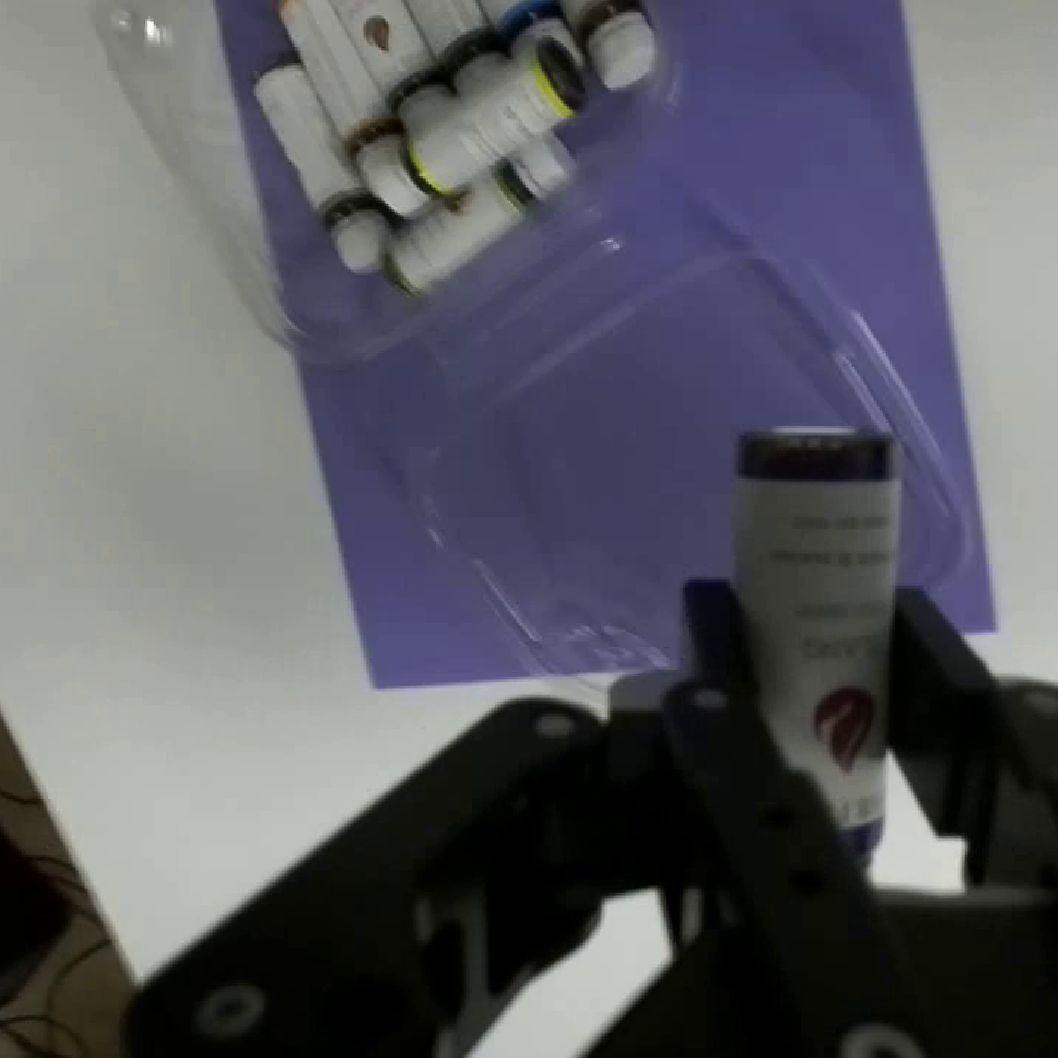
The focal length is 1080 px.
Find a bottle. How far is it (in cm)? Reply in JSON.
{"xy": [348, 210], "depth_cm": 40.1}
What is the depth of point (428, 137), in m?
0.359
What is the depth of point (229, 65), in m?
0.427
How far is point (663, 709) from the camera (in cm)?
12.5
